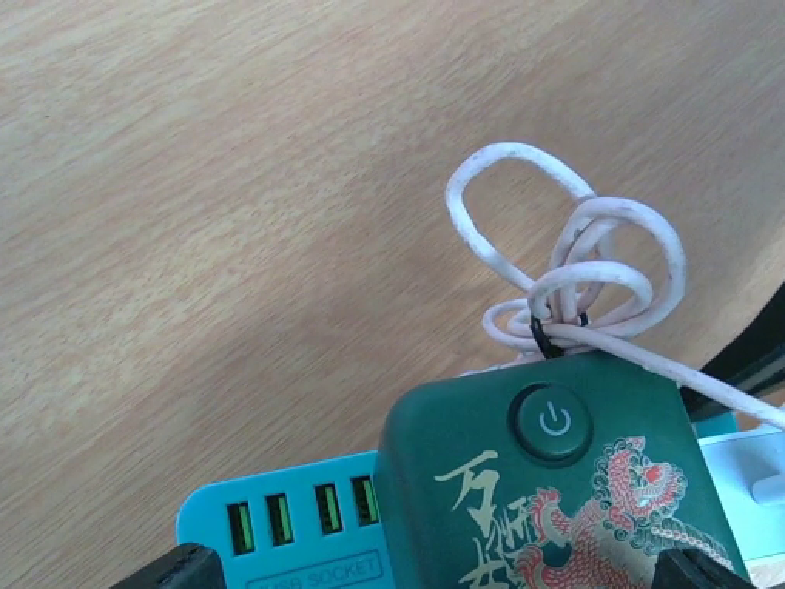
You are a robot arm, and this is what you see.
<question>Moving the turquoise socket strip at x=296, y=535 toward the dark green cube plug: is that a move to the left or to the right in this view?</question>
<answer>right</answer>
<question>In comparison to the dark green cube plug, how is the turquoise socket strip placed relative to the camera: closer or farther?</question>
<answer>farther</answer>
